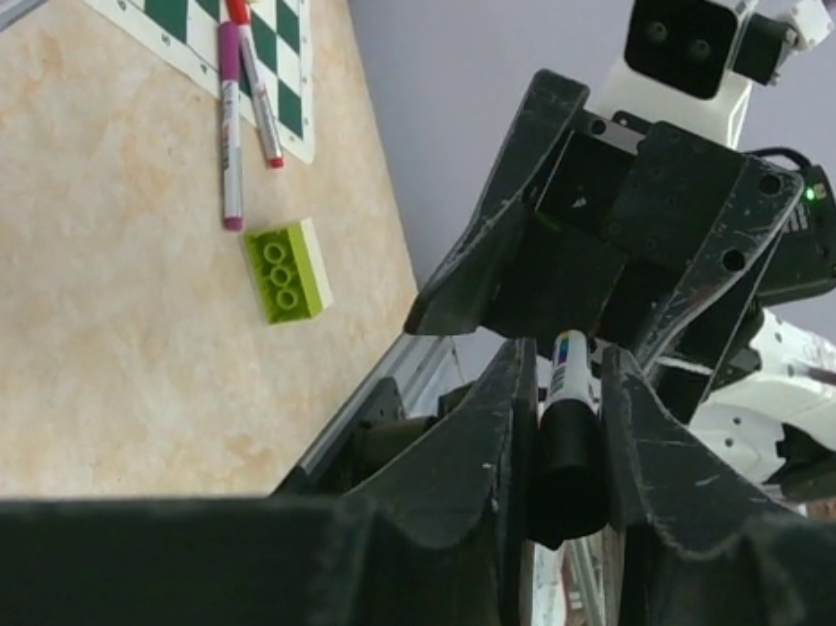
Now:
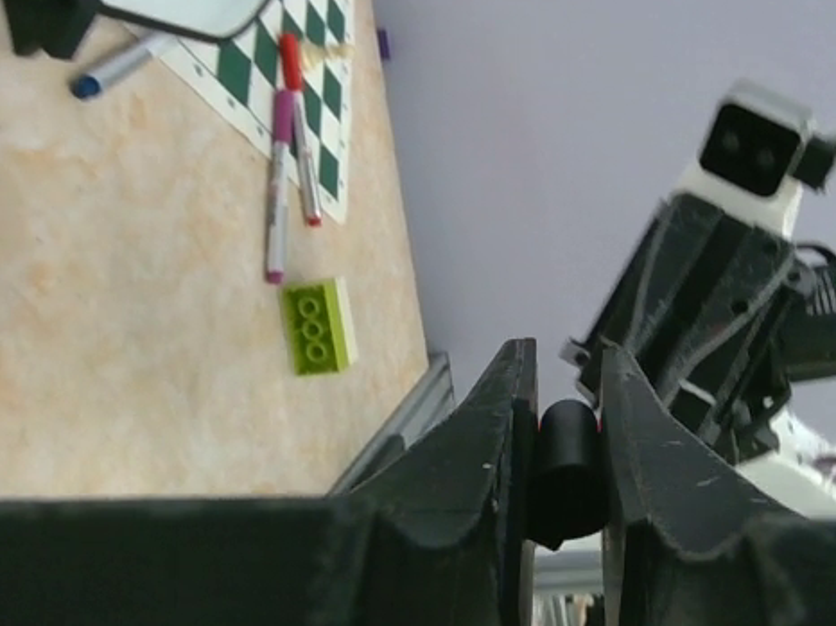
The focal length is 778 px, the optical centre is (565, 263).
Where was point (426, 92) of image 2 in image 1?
[395, 20]
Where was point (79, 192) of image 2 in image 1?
out of view
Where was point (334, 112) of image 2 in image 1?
[292, 45]
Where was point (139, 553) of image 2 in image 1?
on the gripper
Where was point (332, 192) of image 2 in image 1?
[296, 131]
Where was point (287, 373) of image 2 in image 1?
[257, 322]
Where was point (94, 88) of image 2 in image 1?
out of view
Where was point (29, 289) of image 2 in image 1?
out of view
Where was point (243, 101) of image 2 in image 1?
[179, 37]
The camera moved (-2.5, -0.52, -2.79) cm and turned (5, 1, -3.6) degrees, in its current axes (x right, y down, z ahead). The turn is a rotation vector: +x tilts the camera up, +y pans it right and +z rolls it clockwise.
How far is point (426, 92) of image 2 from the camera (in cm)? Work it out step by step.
Match in image 1: (395, 20)
Lens distortion: small
Corrected for the turn = (395, 20) rotated by (-5, -1, 3.6) degrees = (398, 82)
Parallax in x = 398 - 426 = -28 px
Pixels from centre = 398 - 565 = -167 px
Depth = (focal length * move right - pixels from centre * move ahead) / parallax = (778 * (-2.5) - (-167) * (-2.79)) / (-28) = (-1945 - 465.93) / (-28) = -2410.93 / (-28) = 86.1 cm
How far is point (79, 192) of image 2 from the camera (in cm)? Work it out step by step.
Match in image 1: out of view, so can't triangulate
Estimated depth ~ 34.9 cm
